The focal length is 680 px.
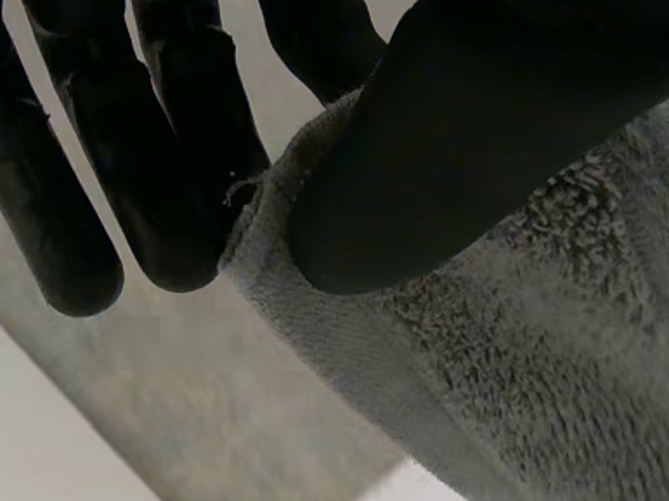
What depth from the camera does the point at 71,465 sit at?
22.46 inches

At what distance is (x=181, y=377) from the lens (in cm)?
67.4

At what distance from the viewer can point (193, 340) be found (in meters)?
0.674

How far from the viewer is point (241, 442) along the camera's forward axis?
68.2 cm

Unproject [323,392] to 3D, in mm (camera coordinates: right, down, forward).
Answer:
(-12, 145, 688)

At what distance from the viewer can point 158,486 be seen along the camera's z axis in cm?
67.5

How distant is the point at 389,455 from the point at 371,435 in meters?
0.027

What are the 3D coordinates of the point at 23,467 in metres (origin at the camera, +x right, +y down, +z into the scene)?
(-0.249, 0.173, 0.514)

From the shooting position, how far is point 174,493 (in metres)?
0.678

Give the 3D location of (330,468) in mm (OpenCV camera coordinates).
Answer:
(-5, 226, 691)

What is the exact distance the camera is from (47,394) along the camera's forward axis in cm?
62.6

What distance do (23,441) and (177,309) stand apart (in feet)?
0.640

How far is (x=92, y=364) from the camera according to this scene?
2.184ft

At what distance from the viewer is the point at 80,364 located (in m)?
0.664
